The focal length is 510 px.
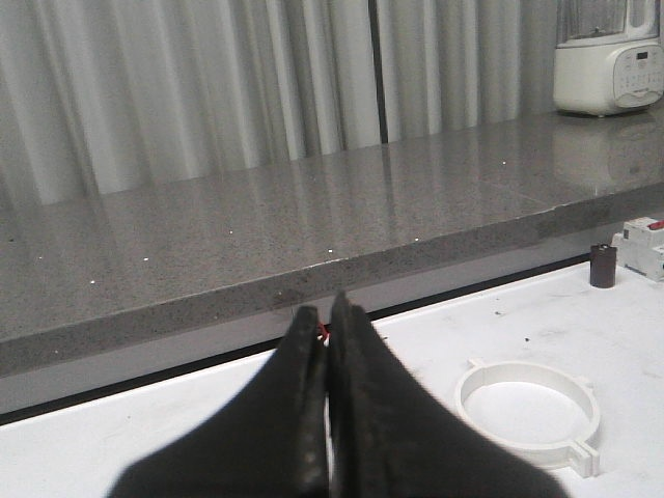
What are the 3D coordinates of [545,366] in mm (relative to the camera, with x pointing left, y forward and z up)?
(-209, 504, -138)

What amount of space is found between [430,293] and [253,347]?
24.2cm

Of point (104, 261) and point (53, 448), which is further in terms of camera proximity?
point (104, 261)

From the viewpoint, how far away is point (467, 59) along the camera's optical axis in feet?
4.278

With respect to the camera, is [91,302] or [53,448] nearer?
[53,448]

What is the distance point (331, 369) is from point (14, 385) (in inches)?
22.75

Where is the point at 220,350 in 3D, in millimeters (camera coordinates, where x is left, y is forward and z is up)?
(136, 616, -150)

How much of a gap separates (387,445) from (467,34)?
1359mm

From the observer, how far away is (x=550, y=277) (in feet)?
2.329

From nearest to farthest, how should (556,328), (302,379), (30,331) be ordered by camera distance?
(302,379) → (30,331) → (556,328)

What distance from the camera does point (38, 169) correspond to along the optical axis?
42.44 inches

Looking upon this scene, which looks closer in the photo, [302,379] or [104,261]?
[302,379]

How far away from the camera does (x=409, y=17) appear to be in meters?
1.234

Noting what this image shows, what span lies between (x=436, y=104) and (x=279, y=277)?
85.7 cm

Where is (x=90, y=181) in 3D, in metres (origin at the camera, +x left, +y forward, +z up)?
(0.543, 1.149, 0.101)

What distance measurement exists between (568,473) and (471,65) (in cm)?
109.5

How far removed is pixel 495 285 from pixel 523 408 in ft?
0.825

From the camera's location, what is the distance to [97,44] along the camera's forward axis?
1047mm

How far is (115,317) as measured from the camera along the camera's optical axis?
56.1 centimetres

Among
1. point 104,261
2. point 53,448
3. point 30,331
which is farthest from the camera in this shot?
point 104,261

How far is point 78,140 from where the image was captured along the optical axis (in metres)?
1.113

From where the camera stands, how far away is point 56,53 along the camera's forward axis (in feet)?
3.435

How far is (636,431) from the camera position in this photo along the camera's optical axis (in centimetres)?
43.7
